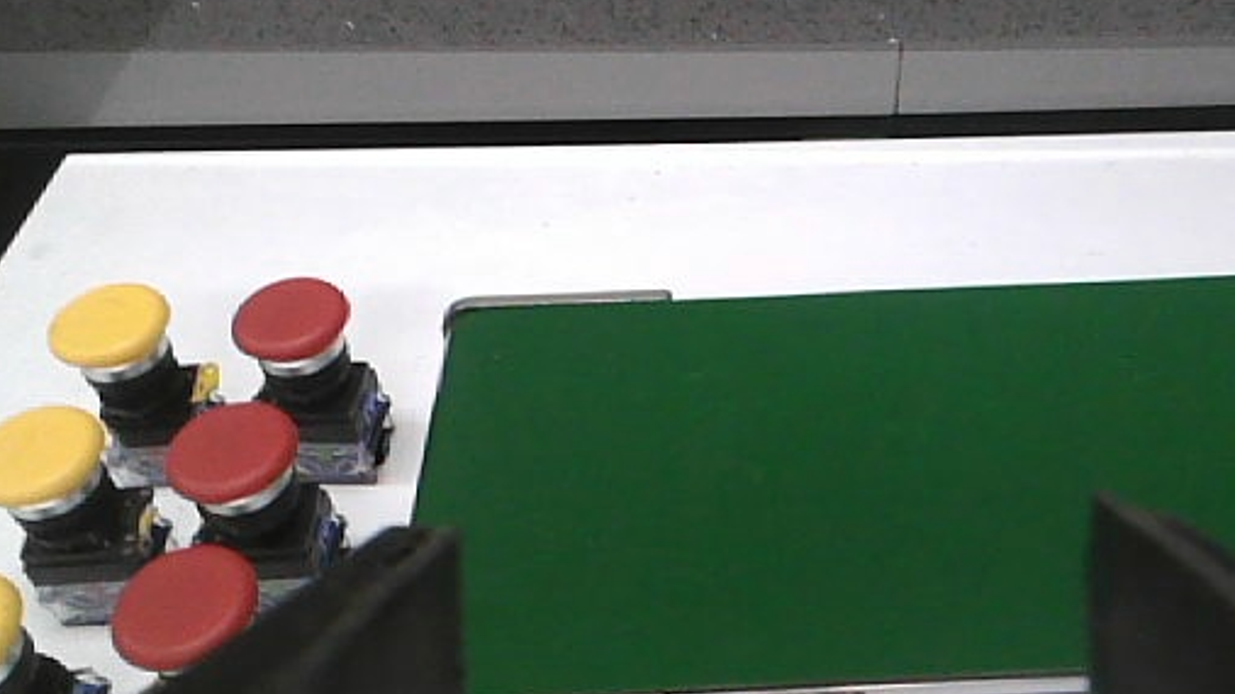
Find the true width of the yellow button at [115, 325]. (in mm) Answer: 37 millimeters
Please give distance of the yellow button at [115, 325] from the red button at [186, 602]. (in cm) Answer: 12.4 centimeters
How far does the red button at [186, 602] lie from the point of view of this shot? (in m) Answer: 0.329 meters
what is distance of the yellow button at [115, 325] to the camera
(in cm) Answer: 40.6 centimeters
